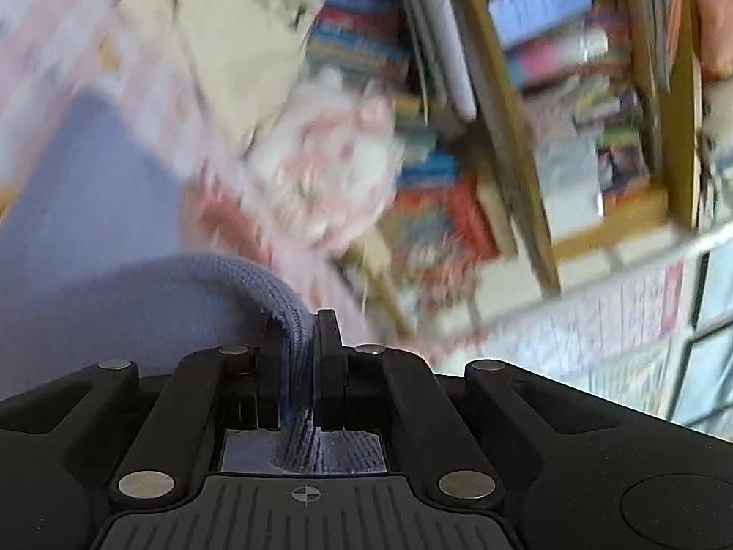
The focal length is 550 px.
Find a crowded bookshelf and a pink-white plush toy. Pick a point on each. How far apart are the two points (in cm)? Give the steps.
Crowded bookshelf: pixel (526, 16), depth ~ 63.5 cm
Pink-white plush toy: pixel (328, 163), depth ~ 61.8 cm
Offset across the image ~ 32.0 cm
Depth offset = 63.5 - 61.8 = 1.7 cm
Distance = sqrt(offset across the image**2 + depth offset**2) = sqrt(32.0**2 + 1.7**2) = 32.0 cm
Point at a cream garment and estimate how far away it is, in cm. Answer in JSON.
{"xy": [218, 3], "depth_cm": 53.2}
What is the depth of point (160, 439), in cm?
6.9
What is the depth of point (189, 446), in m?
0.068
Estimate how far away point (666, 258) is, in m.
0.866
